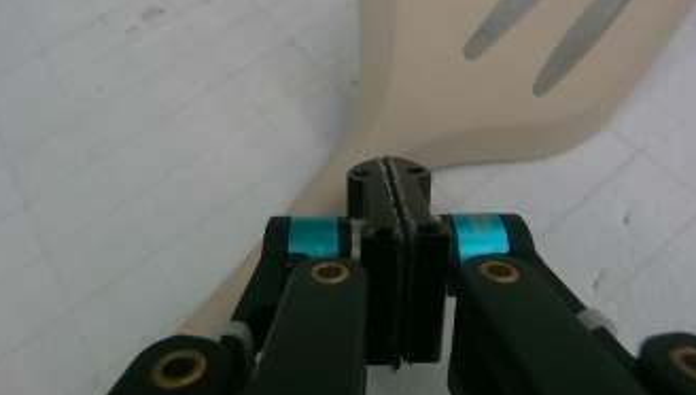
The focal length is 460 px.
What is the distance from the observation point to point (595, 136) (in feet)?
0.408

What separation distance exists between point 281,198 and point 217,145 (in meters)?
0.027

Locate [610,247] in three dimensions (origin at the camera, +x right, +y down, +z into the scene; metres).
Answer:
(0.062, 0.012, 0.111)

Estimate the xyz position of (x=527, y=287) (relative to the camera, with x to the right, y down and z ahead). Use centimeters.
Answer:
(2.5, 1.3, 6.6)

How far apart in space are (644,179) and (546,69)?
41 millimetres

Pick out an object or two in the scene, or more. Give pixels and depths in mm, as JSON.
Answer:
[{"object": "blade", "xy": [525, 45], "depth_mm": 123}]

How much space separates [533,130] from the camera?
12.3cm

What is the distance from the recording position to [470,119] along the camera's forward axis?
0.123m

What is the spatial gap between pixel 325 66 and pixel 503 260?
0.305ft

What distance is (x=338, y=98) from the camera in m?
0.138

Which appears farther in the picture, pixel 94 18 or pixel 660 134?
pixel 94 18

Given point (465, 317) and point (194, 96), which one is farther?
point (194, 96)

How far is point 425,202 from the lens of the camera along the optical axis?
0.082 m

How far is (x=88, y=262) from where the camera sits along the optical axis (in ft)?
0.397

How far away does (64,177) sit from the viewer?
0.134 m

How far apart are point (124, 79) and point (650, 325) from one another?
16.2 centimetres

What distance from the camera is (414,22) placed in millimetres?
124

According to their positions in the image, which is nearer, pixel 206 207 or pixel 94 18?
pixel 206 207
